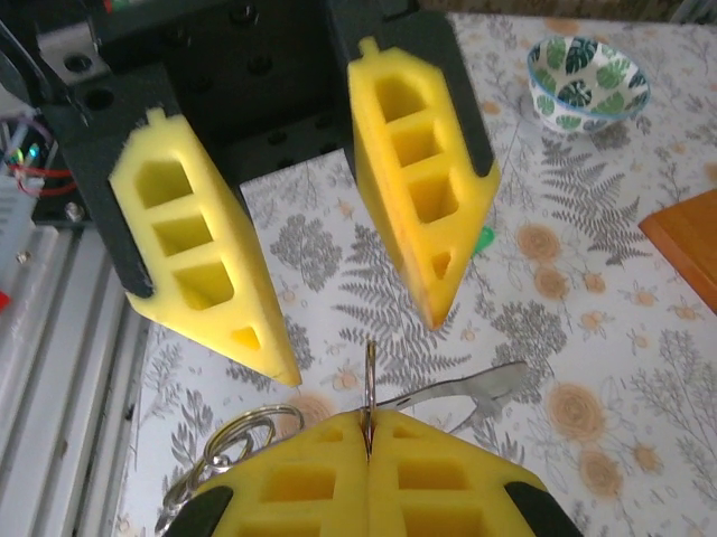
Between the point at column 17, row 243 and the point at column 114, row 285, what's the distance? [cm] Looks like 9.1 centimeters.
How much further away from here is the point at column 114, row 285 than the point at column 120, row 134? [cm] Close to 24.5 centimeters.
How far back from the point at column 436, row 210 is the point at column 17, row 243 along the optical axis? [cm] My estimate is 23.6 centimeters.
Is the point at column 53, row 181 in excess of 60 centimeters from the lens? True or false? false
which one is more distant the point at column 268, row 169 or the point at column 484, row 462 The point at column 268, row 169 is the more distant one.
